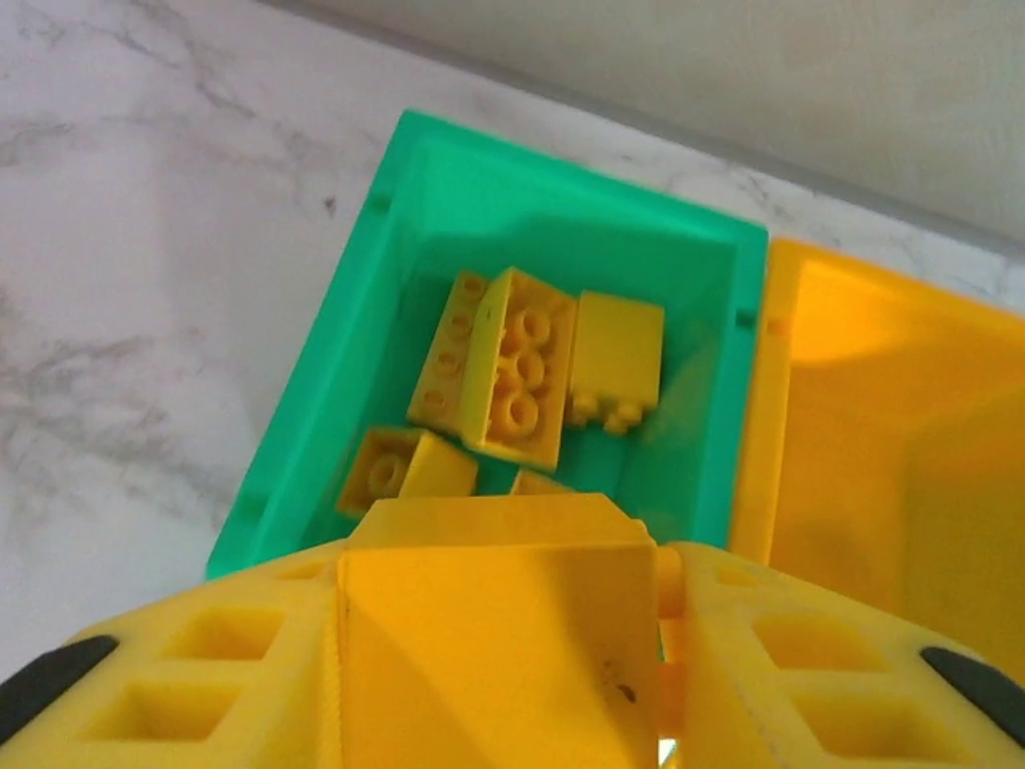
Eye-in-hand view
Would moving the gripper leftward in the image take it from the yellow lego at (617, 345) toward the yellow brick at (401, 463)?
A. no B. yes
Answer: B
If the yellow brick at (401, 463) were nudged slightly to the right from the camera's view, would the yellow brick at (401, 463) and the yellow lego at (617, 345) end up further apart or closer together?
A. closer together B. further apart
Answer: A
